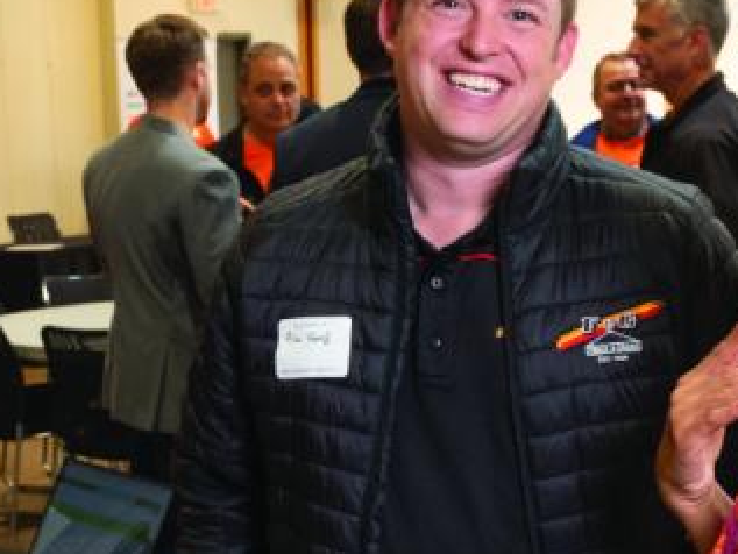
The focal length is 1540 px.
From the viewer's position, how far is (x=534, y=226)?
1761mm

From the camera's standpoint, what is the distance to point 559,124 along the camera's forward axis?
1827 millimetres

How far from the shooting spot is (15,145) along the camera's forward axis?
10.5 m

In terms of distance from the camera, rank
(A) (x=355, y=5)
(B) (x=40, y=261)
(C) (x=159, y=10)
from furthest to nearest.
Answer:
1. (C) (x=159, y=10)
2. (B) (x=40, y=261)
3. (A) (x=355, y=5)

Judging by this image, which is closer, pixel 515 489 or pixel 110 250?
pixel 515 489

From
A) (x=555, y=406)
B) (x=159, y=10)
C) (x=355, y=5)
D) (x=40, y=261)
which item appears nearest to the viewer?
(x=555, y=406)

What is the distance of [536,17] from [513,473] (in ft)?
1.71

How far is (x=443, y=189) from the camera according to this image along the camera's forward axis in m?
1.80

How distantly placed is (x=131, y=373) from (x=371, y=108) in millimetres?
1116

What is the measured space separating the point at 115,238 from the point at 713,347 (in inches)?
108

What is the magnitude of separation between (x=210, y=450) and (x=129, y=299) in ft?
8.12

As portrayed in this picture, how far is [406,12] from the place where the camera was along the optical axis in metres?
1.85

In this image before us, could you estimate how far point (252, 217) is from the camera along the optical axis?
77.7 inches

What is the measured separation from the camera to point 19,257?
9.24 meters

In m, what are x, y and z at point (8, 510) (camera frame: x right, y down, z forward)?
(-1.48, 0.96, 6.19)

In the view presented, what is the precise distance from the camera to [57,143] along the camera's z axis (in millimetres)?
10852

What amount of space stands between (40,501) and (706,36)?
3432mm

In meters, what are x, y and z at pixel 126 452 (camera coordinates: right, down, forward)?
(-0.77, 0.56, 4.83)

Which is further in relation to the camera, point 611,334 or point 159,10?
point 159,10

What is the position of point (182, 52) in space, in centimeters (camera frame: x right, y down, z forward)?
(-52, -63, 431)

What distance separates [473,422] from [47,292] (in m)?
5.17

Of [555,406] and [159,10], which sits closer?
[555,406]

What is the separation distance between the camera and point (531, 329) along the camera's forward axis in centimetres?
172
